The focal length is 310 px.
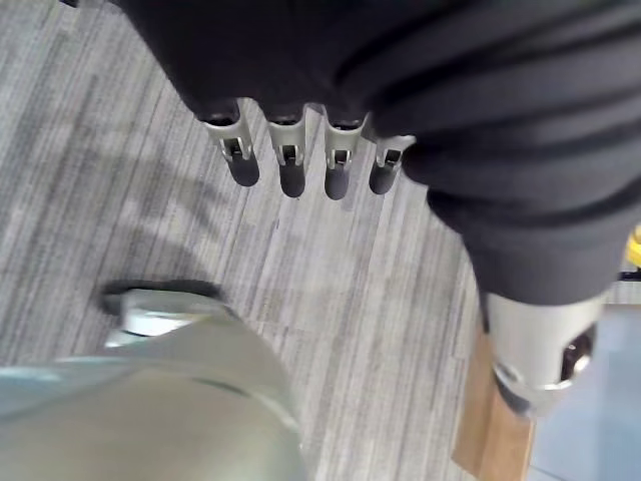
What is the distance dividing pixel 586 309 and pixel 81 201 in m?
0.629

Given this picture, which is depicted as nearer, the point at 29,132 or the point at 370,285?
the point at 29,132

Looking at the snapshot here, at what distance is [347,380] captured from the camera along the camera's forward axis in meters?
0.697

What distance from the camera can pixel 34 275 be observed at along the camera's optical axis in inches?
18.72

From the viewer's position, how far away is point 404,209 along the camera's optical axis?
28.99 inches

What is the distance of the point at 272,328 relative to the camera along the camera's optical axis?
627 mm

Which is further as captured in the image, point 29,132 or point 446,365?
point 446,365

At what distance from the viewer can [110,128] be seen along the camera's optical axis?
509 millimetres

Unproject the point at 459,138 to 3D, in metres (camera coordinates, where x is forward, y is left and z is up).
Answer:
(0.052, -0.022, 0.020)

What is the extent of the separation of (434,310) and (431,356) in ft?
0.380

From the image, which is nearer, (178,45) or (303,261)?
(178,45)

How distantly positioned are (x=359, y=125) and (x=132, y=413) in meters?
0.150

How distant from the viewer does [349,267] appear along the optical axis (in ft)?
2.256

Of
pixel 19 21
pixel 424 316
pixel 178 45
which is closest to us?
pixel 178 45

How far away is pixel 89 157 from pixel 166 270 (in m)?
0.212

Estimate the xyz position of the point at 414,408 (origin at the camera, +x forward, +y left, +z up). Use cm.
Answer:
(77.1, -21.2, -36.7)

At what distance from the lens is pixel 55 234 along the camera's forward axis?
48.4 centimetres

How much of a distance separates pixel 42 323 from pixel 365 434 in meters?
0.653

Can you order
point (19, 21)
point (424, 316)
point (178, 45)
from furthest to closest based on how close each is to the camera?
point (424, 316) > point (19, 21) > point (178, 45)

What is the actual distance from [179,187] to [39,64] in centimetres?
26.3

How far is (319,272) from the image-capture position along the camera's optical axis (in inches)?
26.10

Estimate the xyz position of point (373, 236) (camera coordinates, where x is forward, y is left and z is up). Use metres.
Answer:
(0.708, -0.103, 0.051)

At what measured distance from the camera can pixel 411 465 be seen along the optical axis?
77.4cm
